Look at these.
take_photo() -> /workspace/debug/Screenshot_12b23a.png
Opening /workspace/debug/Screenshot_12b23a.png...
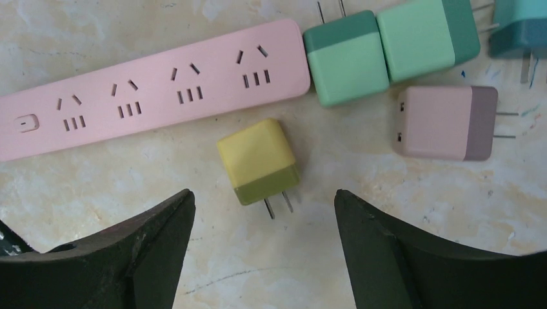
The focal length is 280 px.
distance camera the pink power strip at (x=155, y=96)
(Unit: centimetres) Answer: 17cm, roughly.
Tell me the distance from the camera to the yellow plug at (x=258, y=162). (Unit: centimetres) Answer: Roughly 17cm.
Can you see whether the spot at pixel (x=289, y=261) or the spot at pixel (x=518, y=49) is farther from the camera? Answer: The spot at pixel (x=289, y=261) is more distant.
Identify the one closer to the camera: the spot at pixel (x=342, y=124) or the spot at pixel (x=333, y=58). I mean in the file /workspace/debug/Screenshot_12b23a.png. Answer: The spot at pixel (x=333, y=58) is in front.
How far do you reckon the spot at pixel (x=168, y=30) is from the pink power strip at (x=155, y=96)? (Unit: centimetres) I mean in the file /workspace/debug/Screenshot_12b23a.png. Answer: Best guess: 6cm.
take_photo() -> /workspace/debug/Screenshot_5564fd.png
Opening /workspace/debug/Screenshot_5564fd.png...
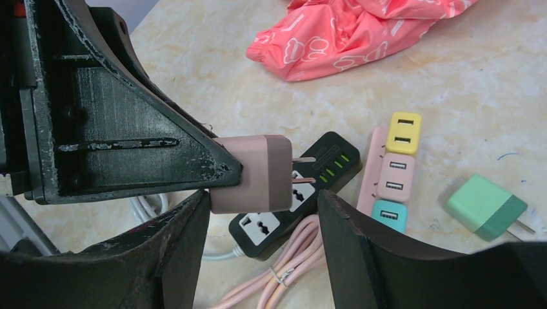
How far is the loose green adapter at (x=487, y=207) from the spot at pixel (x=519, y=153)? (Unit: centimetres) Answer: I get 8cm.
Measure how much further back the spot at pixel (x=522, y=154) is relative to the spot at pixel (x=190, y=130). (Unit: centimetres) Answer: Looks like 13cm.
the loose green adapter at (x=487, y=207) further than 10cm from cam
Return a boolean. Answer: true
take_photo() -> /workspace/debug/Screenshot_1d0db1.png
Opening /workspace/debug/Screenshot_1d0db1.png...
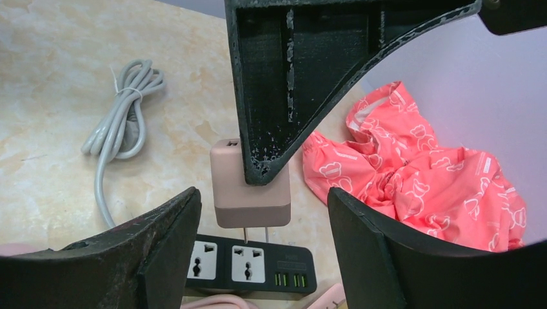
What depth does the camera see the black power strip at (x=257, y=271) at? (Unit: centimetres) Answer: The depth is 27cm.
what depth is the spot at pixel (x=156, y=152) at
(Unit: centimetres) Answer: Approximately 33cm.
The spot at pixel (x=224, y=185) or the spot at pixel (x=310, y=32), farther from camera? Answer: The farther one is the spot at pixel (x=224, y=185).
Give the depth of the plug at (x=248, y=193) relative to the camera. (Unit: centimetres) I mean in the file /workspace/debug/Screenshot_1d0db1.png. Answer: Roughly 14cm from the viewpoint.
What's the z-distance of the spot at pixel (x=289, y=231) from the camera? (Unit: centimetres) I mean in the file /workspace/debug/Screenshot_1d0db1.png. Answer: Close to 35cm.
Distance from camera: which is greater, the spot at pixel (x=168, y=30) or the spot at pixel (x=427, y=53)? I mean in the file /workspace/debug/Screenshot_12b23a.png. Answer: My answer is the spot at pixel (x=168, y=30).
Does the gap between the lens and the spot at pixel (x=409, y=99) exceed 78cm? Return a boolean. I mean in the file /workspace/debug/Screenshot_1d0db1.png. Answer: false
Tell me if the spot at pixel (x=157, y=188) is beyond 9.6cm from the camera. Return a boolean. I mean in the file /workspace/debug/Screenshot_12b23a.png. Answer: true
